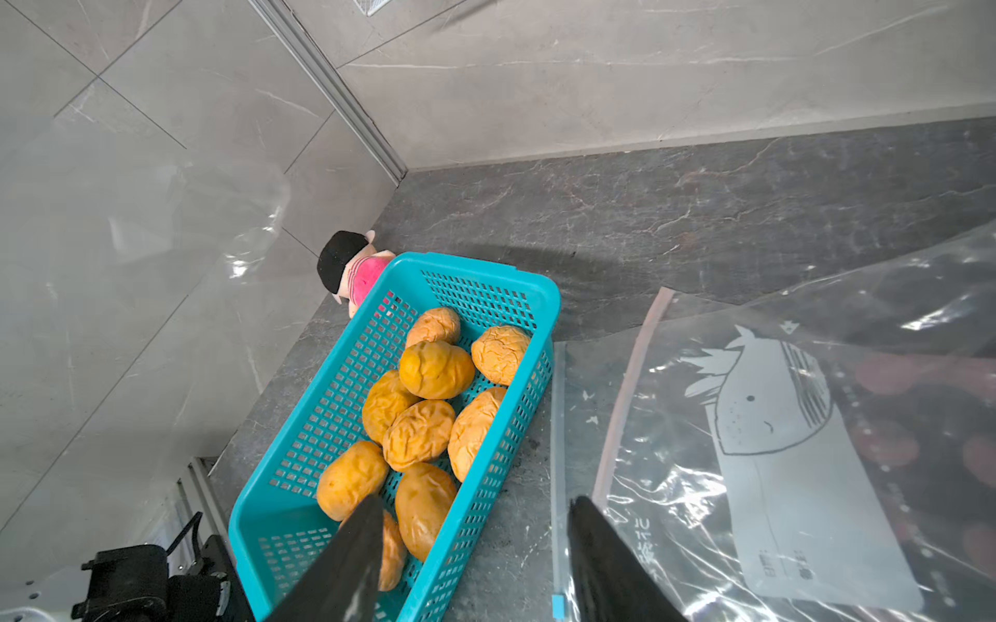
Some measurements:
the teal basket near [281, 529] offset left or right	9 in left
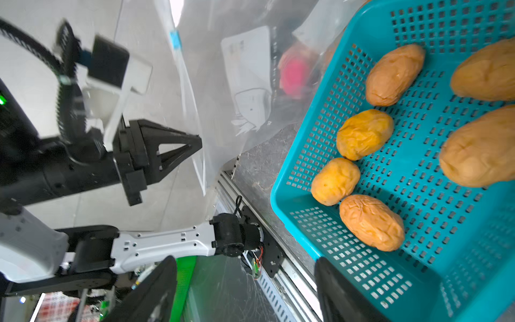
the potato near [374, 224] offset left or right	7 in right
